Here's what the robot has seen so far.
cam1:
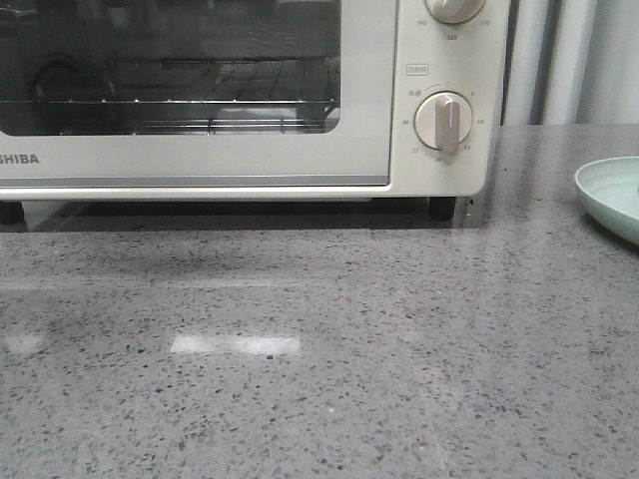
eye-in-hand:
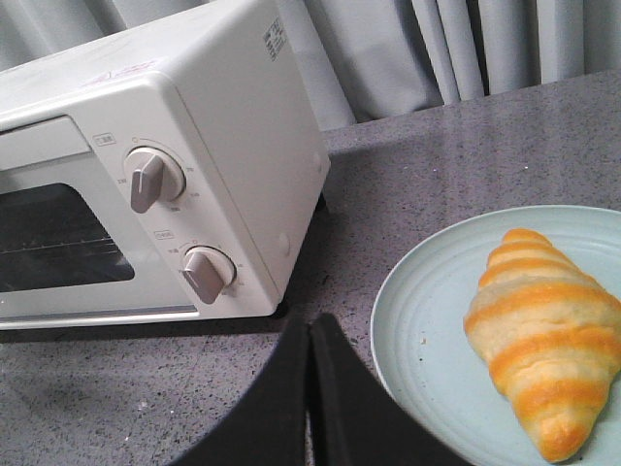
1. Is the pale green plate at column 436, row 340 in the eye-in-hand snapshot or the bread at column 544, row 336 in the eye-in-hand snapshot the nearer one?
the bread
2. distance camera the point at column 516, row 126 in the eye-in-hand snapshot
493 mm
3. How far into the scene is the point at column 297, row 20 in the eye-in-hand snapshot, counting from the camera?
561 mm
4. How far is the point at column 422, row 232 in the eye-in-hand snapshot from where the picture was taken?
405 mm
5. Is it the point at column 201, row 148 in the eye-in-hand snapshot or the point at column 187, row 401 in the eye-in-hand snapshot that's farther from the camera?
the point at column 187, row 401 in the eye-in-hand snapshot
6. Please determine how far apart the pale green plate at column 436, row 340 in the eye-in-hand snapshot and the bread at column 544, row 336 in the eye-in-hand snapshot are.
80 mm
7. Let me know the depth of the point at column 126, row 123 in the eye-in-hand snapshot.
262 mm
